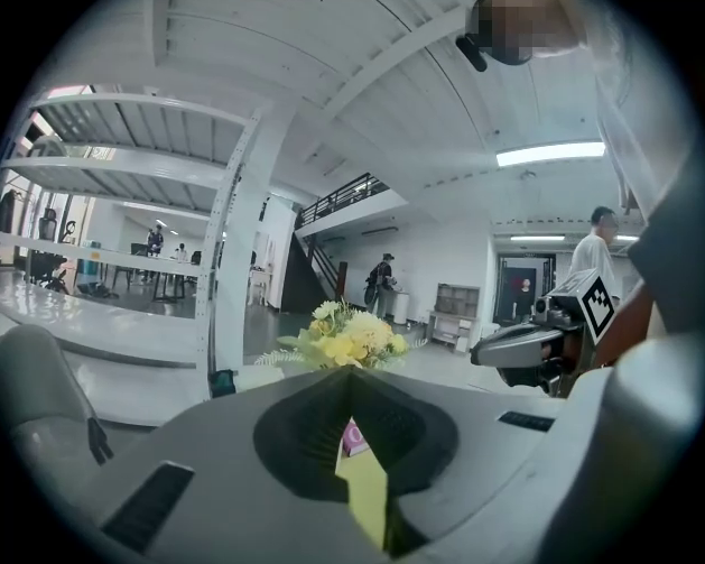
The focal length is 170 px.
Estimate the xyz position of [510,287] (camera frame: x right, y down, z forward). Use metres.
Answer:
(5.511, 0.213, 4.612)

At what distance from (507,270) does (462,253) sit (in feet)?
11.53

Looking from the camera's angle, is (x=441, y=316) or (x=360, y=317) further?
(x=441, y=316)

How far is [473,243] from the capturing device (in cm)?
301.9

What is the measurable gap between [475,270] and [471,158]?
2.13 metres

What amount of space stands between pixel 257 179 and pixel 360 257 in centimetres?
429.8

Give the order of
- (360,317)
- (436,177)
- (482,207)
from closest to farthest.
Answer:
(360,317), (436,177), (482,207)

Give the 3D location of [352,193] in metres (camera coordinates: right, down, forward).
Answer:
(-0.006, -2.707, 4.800)

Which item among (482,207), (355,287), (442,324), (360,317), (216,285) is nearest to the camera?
(360,317)

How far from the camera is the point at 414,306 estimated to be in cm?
388.3

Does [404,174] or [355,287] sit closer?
[404,174]

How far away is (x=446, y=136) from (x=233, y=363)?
10.382 feet

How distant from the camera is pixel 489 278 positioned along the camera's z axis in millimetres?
3052

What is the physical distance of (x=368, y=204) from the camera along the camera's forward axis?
367.6 cm

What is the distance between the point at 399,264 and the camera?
14.112ft

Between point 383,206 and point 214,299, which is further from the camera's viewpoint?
point 383,206

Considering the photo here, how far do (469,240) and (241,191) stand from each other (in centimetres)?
387.1

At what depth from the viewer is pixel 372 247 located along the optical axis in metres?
4.98

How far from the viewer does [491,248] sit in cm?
320.2

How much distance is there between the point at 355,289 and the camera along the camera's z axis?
17.485ft

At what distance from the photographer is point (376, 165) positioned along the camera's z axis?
2.02 meters

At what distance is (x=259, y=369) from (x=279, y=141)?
1.86 meters

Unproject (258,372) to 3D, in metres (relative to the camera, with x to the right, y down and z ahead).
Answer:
(-0.633, 0.612, 0.978)
